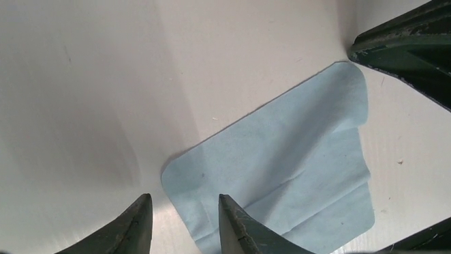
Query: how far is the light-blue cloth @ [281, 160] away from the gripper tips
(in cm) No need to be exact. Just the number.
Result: 7
